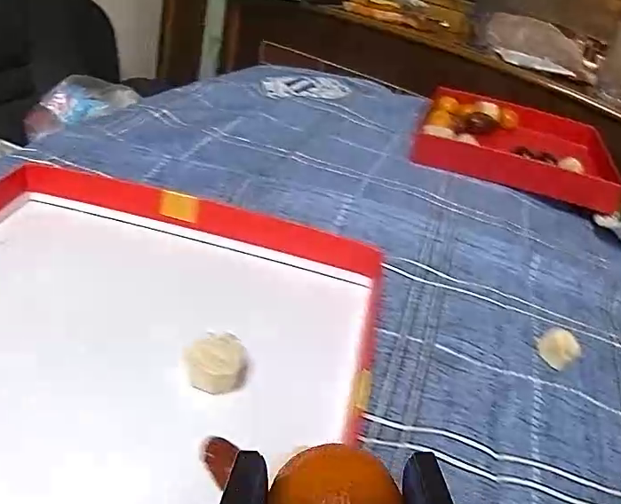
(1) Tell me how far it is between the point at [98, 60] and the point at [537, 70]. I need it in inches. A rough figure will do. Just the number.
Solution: 40
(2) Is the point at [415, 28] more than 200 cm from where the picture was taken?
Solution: no
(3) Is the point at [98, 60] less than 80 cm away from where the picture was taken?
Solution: no
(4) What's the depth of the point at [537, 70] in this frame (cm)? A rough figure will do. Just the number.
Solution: 88
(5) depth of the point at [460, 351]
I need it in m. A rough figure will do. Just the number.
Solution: 0.31
